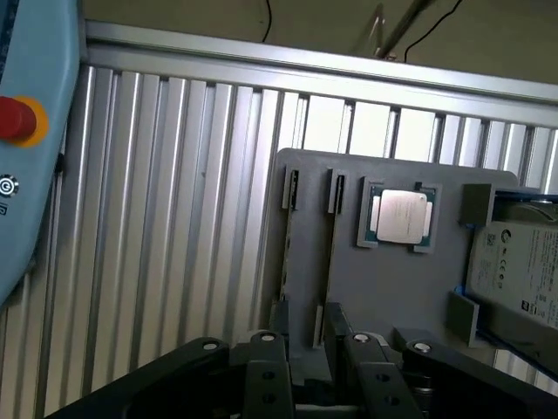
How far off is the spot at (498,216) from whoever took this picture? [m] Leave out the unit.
0.257
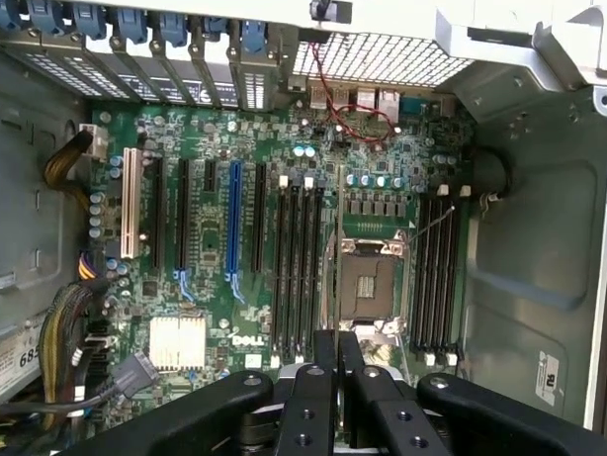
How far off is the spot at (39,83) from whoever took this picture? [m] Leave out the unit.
0.251
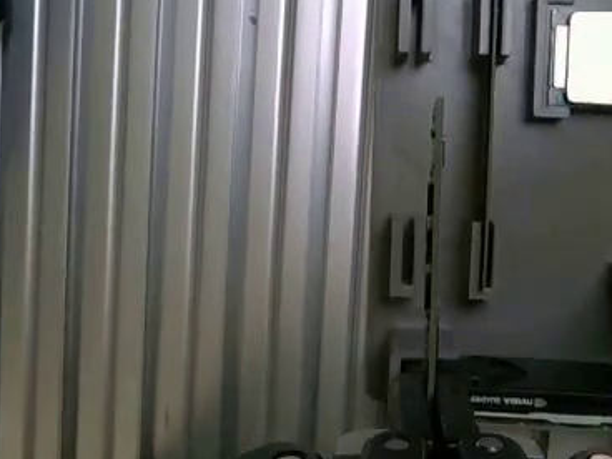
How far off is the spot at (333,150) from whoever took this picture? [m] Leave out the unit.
0.321
